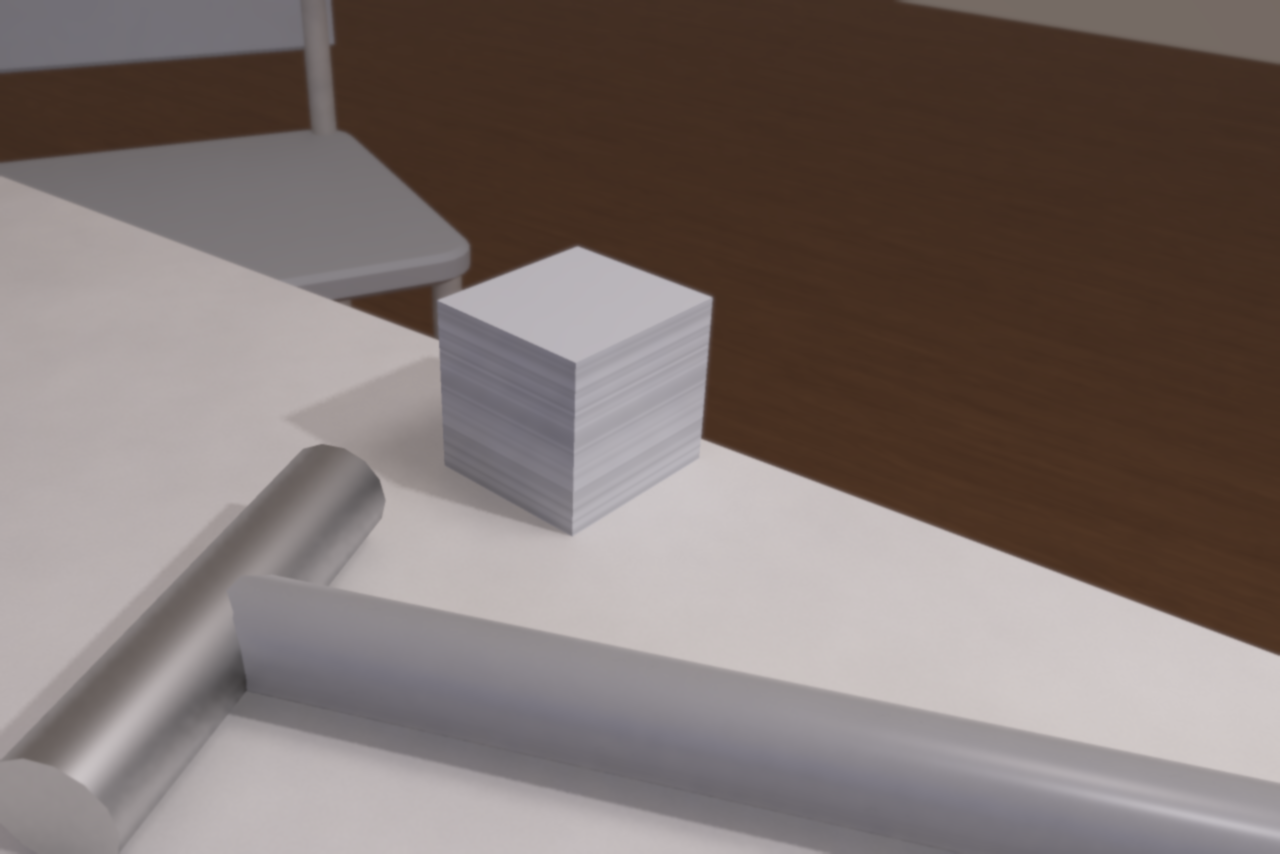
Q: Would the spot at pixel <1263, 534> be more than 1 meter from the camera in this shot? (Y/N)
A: Y.
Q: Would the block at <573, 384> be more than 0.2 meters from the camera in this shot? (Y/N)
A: Y.
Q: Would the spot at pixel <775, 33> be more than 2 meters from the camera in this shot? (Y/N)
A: Y.
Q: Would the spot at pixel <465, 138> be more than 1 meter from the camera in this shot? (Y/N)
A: Y.
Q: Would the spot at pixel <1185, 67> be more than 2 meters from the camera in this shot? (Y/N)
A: Y.
